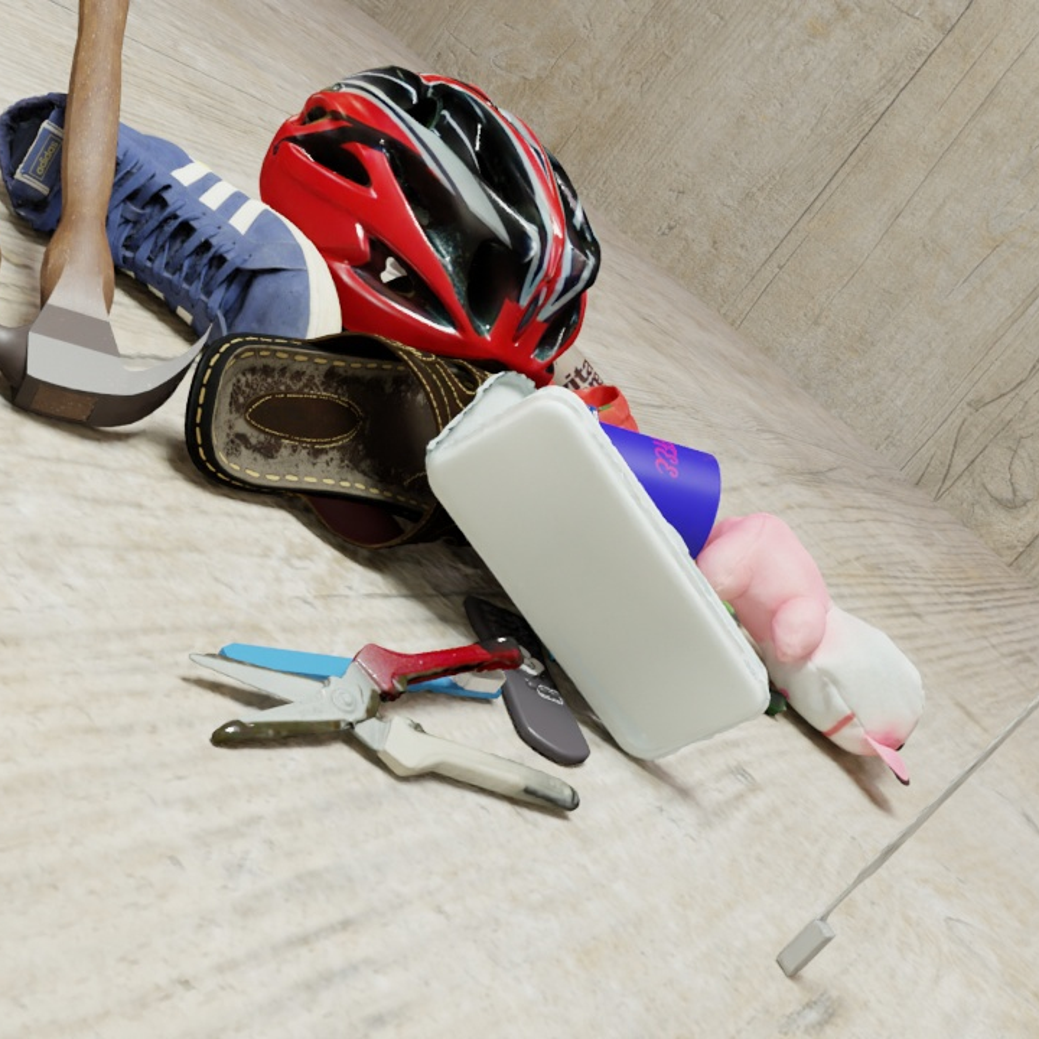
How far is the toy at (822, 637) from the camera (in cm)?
94.1
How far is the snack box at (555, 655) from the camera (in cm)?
77.5
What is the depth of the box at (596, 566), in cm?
71.3
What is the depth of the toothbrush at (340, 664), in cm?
59.1
